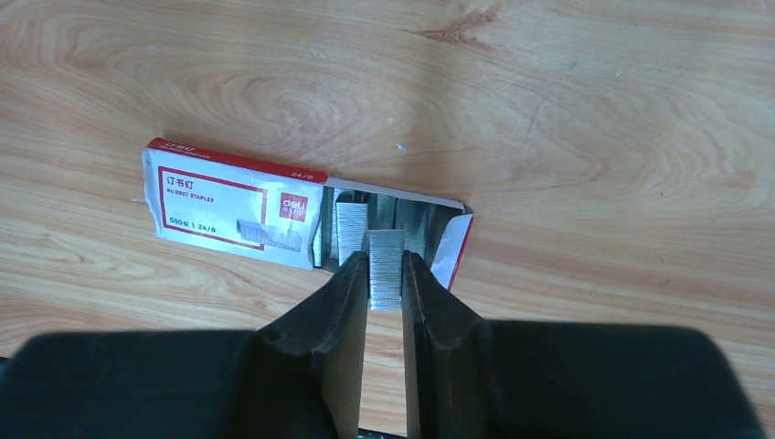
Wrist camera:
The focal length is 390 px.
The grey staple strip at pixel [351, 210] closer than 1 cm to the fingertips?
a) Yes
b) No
b
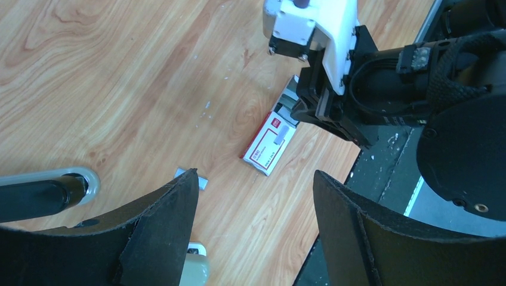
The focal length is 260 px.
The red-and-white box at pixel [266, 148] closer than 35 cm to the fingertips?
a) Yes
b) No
a
